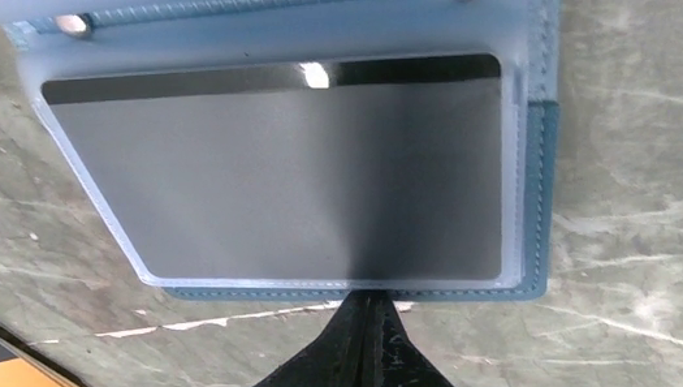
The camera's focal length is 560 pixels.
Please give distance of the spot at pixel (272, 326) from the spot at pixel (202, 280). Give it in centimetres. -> 3.9 cm
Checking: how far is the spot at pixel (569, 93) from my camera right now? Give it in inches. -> 4.1 in
